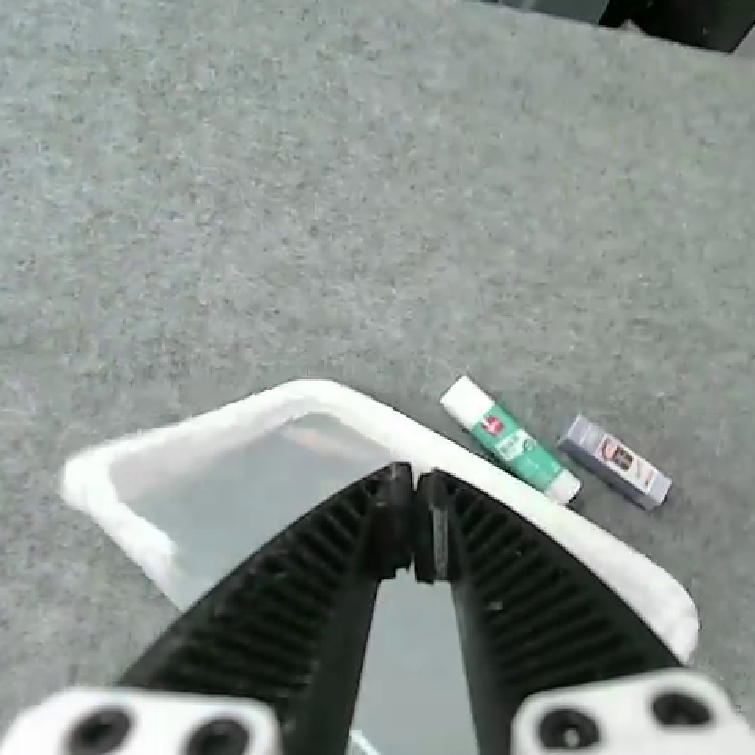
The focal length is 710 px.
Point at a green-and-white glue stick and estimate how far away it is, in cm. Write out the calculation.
Location: (511, 442)
Opposite edges: (450, 386), (569, 500)
Size in pixels = √((569 − 450)² + (500 − 386)²) = 165 px
Physical size ≈ 8.1 cm
Depth = focal length × physical size ÷ size in pixels = 710 × 8.1 ÷ 165 = 34.9 cm
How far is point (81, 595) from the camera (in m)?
0.298
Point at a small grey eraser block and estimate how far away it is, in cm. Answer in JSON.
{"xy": [614, 460], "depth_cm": 36.5}
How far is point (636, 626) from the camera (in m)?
0.088
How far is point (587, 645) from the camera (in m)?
0.086
